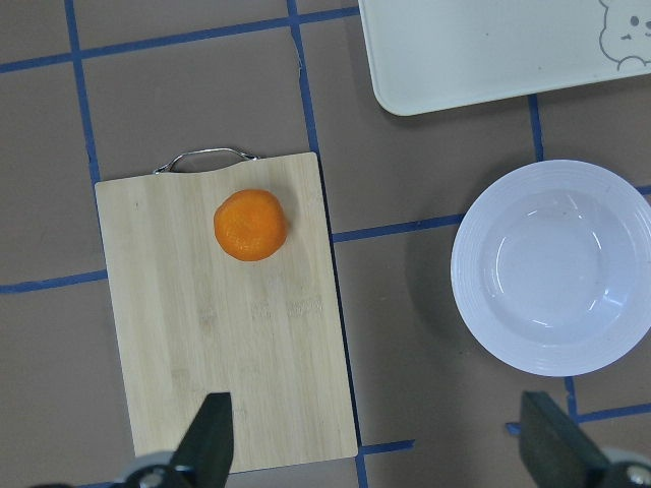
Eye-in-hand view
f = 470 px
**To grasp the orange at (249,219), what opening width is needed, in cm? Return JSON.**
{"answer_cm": 7.0}

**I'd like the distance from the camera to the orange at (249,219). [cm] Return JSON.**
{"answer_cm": 44.7}

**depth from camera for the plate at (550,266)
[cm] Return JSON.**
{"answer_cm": 51.4}

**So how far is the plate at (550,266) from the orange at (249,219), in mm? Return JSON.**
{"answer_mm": 328}

